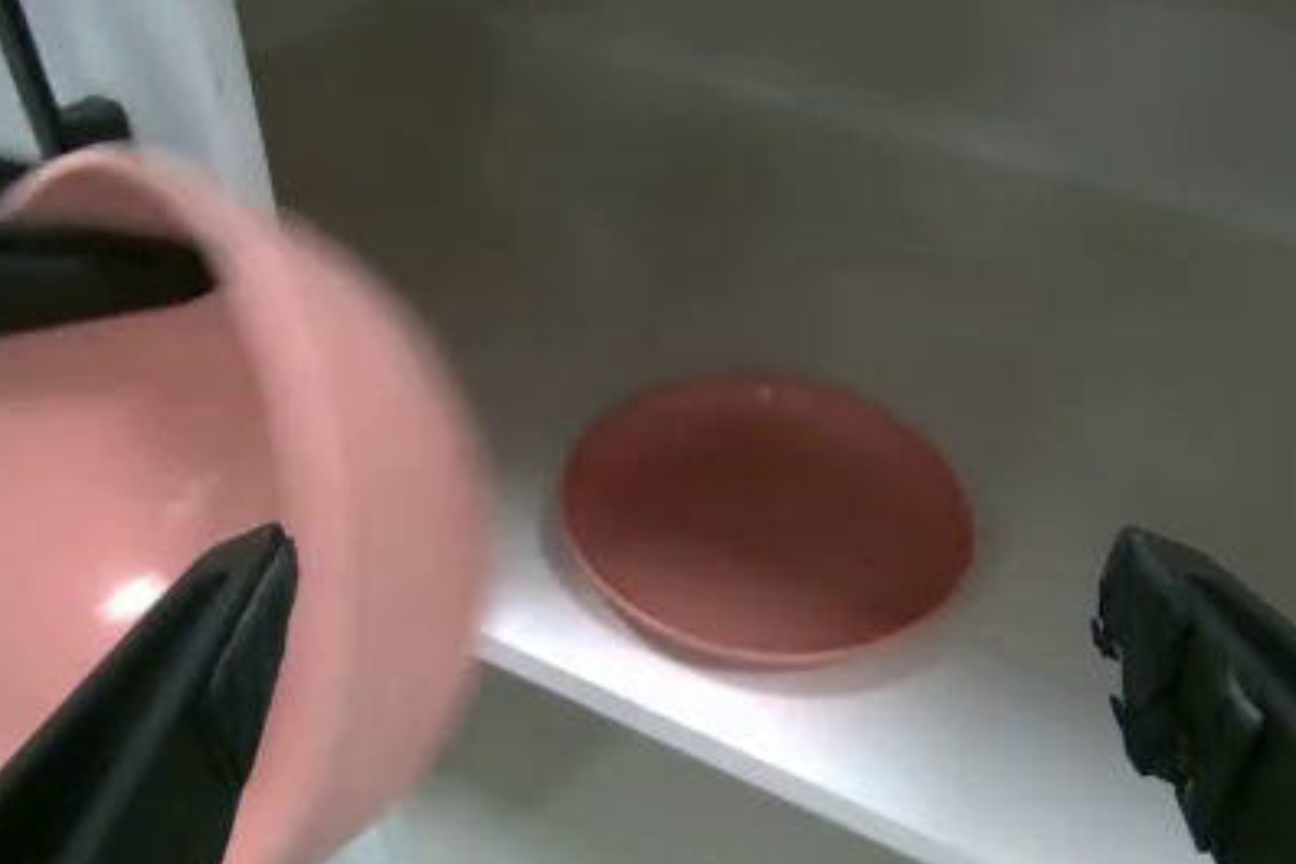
[request] Determine the physical width of the red plate.
A: 29 centimeters B: 16 centimeters C: 54 centimeters
[reply] B
[request] I'd like the distance from the camera to the red plate.
A: 194 centimeters B: 90 centimeters C: 420 centimeters D: 42 centimeters
[reply] D
